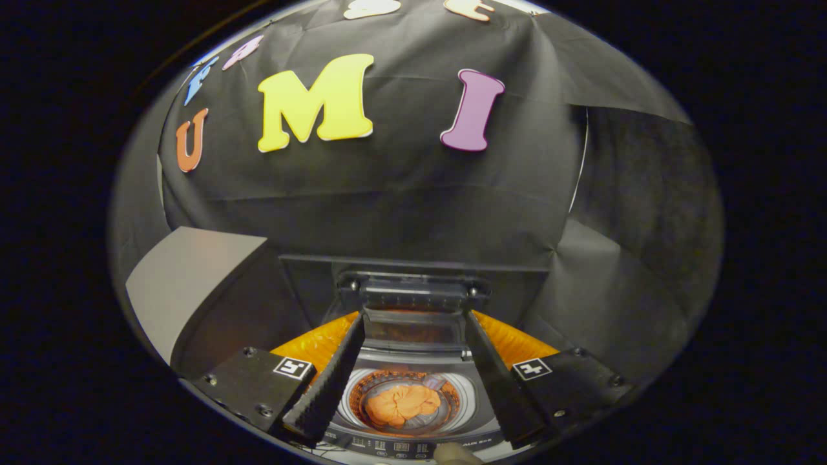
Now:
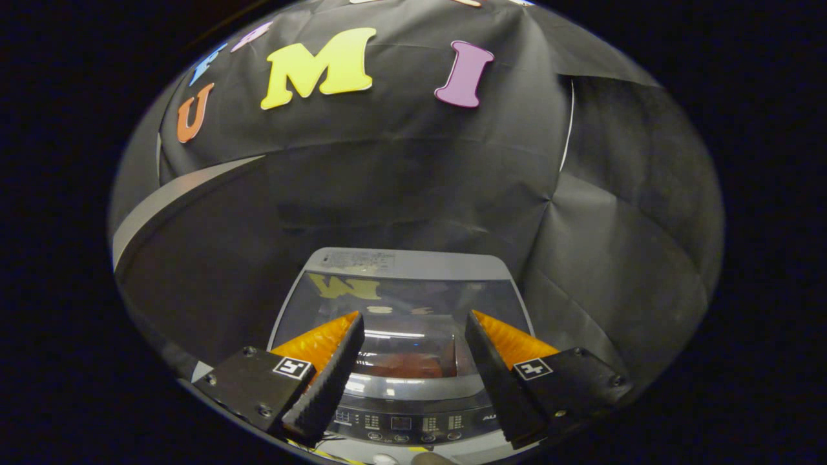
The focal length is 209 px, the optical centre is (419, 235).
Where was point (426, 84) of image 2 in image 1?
[431, 126]
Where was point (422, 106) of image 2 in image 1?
[428, 152]
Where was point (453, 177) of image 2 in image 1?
[459, 225]
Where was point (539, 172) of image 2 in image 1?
[545, 221]
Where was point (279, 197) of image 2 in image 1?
[285, 242]
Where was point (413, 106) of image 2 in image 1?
[418, 153]
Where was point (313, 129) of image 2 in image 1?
[314, 178]
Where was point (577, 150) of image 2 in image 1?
[587, 195]
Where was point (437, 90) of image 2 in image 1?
[443, 134]
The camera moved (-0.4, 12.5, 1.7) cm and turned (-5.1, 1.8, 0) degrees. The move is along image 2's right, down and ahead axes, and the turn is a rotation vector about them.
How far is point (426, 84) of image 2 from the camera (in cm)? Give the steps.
In image 1: (431, 126)
Lens distortion: too large to triangulate
Depth ≈ 44.3 cm
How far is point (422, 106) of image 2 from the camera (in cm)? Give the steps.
In image 1: (428, 152)
Lens distortion: too large to triangulate
Depth ≈ 49.5 cm
